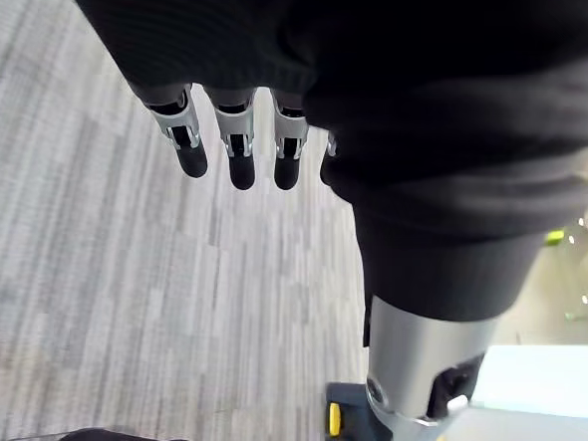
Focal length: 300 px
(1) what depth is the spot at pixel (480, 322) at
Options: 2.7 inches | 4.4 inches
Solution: 2.7 inches
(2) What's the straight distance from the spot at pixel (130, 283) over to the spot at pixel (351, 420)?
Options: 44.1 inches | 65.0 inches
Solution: 44.1 inches
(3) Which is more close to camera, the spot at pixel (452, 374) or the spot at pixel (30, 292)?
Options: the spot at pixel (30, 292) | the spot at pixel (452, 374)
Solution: the spot at pixel (452, 374)
